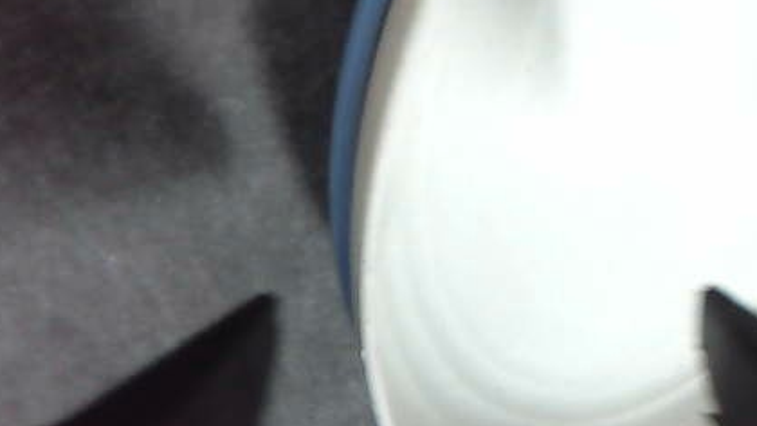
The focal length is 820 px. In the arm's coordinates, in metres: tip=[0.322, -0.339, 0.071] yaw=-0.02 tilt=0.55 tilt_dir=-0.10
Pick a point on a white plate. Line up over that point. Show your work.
White plate: at (716, 24)
Where the gripper would land: (400, 217)
Error right in the picture ~ 0.079 m
Error up in the picture ~ 0.024 m
Picture right, in the arm's axes = (cos(yaw), sin(yaw)) = (cos(-0.02), sin(-0.02)) = (1.000, -0.020)
Picture up, in the arm's axes = (-sin(yaw), cos(yaw)) = (0.020, 1.000)
Move = error right * picture right + error up * picture up = 0.079 * (1.000, -0.020) + 0.024 * (0.020, 1.000) = (0.079, 0.022) m
Target = tip + move = (0.322, -0.339) + (0.079, 0.022) = (0.401, -0.317) m
Length of the move = sqrt(0.079**2 + 0.022**2) = 0.082 m
Lined up before the move (within 0.02 m)? 0.082 >= 0.02, so no
